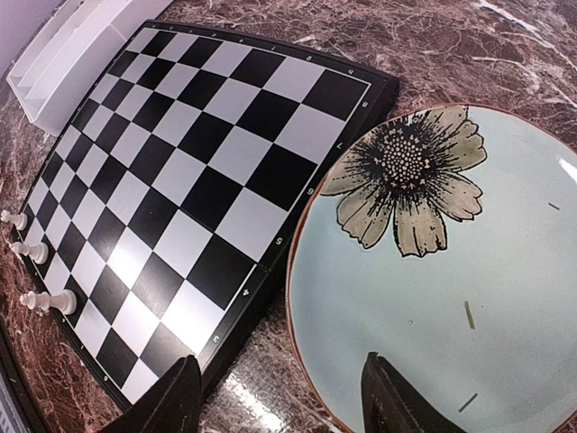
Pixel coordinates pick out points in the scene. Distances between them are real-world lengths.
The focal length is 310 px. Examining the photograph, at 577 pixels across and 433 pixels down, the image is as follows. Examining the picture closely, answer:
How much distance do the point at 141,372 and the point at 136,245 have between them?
0.272 feet

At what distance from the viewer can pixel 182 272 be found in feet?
0.575

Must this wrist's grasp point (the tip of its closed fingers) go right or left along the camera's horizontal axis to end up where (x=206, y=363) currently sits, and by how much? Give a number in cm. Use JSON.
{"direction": "left", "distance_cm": 4.2}

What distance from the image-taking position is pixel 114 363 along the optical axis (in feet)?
0.566

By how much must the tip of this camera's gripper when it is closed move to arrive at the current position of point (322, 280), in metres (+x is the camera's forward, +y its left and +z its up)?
(0.060, -0.021, 0.020)

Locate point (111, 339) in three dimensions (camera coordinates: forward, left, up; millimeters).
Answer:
(178, 115, -83)

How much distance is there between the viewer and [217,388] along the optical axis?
6.60 inches

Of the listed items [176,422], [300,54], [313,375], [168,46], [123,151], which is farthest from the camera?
[168,46]

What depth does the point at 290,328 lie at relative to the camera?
0.475 feet

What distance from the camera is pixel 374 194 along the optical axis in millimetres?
160

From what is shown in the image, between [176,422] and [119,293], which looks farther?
[119,293]

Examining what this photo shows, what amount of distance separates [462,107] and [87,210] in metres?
0.272

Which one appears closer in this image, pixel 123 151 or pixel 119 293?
pixel 119 293

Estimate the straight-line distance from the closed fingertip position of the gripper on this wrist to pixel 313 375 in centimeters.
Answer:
5.2

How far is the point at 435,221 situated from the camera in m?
0.151

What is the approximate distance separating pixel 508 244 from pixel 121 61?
358mm

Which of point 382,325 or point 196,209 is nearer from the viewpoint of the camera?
point 382,325

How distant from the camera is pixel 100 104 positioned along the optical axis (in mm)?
249

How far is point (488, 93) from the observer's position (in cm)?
16.7

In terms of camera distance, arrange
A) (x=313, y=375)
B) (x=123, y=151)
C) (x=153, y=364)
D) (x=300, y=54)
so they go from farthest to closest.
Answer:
(x=123, y=151) → (x=300, y=54) → (x=153, y=364) → (x=313, y=375)

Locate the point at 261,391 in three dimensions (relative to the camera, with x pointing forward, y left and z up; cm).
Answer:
(16.0, 1.1, -10.2)

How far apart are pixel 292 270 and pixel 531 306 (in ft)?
0.439

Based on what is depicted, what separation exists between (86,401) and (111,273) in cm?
12.2

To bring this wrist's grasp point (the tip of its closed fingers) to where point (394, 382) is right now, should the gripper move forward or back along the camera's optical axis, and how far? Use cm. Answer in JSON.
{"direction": "back", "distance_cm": 1.9}

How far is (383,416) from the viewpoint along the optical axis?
0.254 ft

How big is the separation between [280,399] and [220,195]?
0.411 feet

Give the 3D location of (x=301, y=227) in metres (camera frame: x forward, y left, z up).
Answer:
(0.156, -0.011, -0.005)
